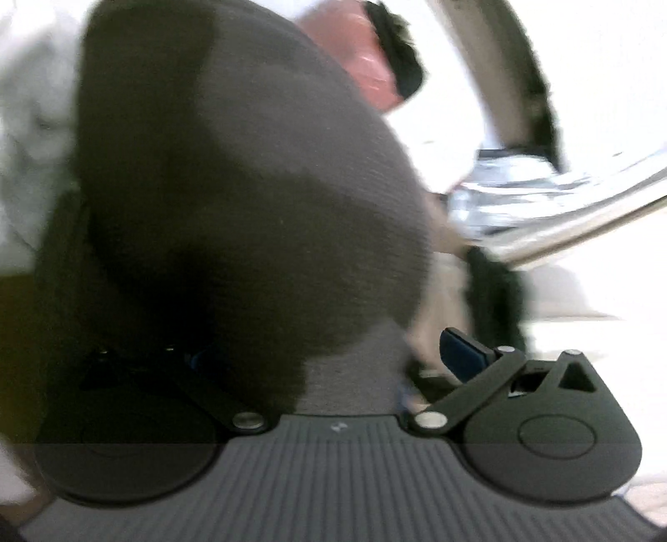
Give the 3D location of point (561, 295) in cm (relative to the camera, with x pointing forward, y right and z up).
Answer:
(117.7, 105.6, -12.7)

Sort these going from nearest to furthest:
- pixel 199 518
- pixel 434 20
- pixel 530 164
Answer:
pixel 199 518
pixel 434 20
pixel 530 164

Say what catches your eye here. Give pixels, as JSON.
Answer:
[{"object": "grey garment", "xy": [249, 200]}]

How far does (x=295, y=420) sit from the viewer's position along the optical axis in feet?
0.205

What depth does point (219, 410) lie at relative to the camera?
0.065 m

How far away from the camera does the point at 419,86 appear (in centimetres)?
38.4

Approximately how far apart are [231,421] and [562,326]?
1372mm

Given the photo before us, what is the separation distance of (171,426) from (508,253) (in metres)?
1.353

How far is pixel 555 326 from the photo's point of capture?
1038mm

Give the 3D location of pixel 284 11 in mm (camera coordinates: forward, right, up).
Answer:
(463, -104, 521)

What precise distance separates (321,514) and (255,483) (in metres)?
0.013

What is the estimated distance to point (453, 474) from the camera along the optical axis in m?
0.044

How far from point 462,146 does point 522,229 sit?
31.63 inches

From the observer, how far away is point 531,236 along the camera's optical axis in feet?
3.581

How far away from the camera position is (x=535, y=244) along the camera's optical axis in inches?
43.44

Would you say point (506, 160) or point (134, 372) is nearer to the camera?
point (134, 372)

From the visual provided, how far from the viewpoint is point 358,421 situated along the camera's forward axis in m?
0.062

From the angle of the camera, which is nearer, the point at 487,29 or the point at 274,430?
the point at 274,430
